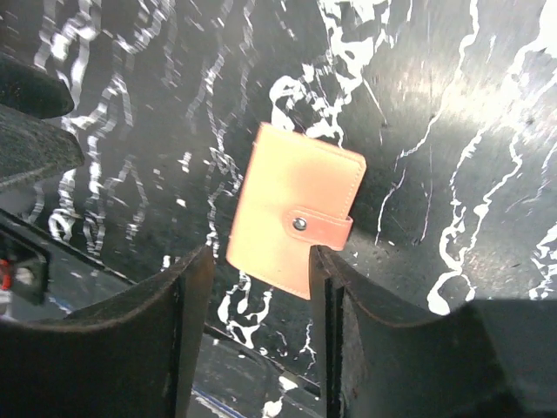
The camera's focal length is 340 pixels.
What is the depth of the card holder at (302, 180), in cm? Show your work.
Actual size: about 10.5 cm
Opposite edges: (270, 284), (317, 139)
Size in the image = sqrt((317 - 270)^2 + (284 - 139)^2) = 152 px
Distance from the camera = focal length * actual size / size in the image = 340 * 10.5 / 152 = 23.5 cm
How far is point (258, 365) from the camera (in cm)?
29.3
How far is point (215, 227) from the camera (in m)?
0.279
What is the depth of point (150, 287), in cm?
9.4
